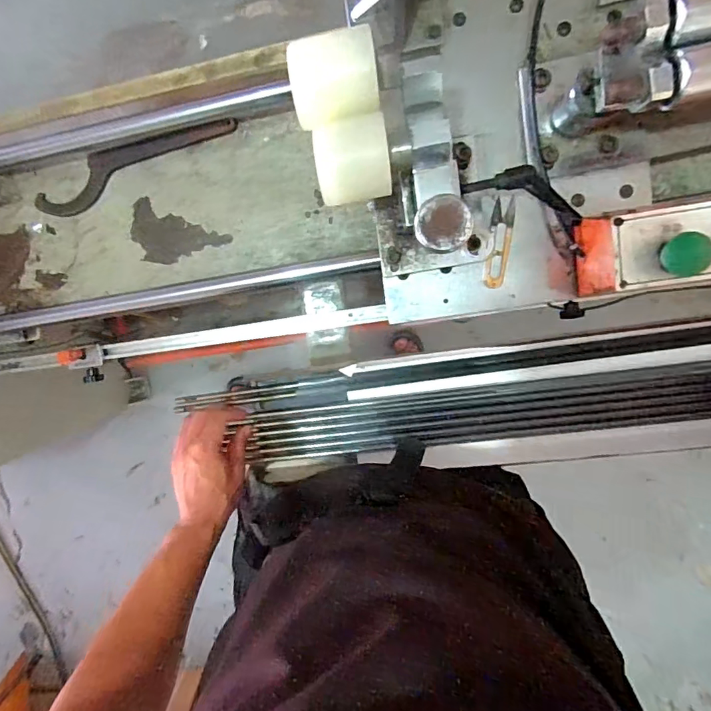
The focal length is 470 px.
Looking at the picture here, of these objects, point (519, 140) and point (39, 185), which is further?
point (39, 185)

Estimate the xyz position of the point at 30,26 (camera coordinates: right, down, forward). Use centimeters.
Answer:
(-104.5, -105.7, 139.3)

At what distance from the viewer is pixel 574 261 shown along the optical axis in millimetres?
555

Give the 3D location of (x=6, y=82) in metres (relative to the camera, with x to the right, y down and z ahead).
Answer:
(-1.144, -0.893, 1.409)

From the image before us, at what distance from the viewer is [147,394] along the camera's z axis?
140.1cm

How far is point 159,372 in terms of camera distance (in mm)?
1393

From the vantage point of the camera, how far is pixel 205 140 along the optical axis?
639 mm

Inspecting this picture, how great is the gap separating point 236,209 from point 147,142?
16.3cm

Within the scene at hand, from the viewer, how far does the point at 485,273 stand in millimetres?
563

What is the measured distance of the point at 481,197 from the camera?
1.814 ft

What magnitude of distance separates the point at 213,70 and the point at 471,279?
0.45 m

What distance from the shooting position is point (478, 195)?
553 millimetres

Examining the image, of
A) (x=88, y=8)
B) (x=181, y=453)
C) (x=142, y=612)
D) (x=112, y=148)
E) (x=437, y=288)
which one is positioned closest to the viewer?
(x=142, y=612)

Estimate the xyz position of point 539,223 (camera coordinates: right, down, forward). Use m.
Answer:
(0.206, -0.151, 0.558)

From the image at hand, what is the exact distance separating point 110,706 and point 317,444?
335 millimetres

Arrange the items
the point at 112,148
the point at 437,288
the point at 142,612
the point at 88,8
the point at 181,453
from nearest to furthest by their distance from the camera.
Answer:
the point at 142,612, the point at 181,453, the point at 437,288, the point at 112,148, the point at 88,8

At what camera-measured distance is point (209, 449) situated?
52.6 cm

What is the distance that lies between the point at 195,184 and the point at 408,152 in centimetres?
37.7

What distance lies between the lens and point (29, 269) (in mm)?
680

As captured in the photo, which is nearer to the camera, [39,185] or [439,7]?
[439,7]

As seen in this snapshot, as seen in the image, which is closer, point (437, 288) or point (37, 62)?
point (437, 288)

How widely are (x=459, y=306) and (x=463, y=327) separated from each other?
2.598 feet

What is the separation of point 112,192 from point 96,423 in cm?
90.4
